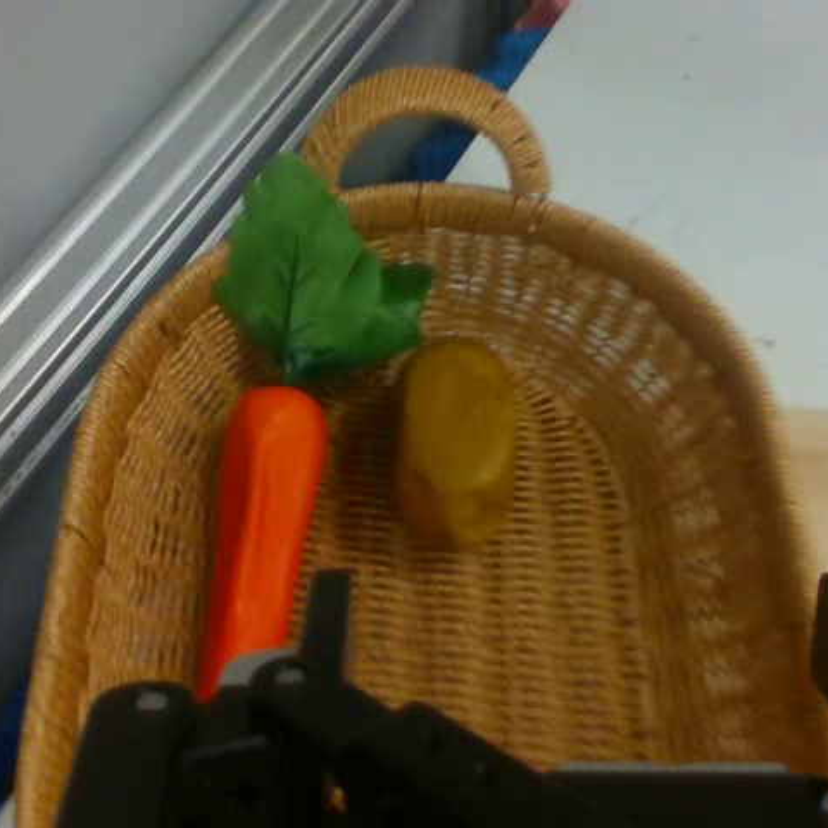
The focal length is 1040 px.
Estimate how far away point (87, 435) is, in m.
0.40
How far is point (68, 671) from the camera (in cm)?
35.5
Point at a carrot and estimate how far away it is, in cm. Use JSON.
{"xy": [261, 528], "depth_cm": 40.7}
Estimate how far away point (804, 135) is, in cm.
57.8
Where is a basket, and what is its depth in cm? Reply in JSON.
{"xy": [663, 552], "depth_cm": 42.9}
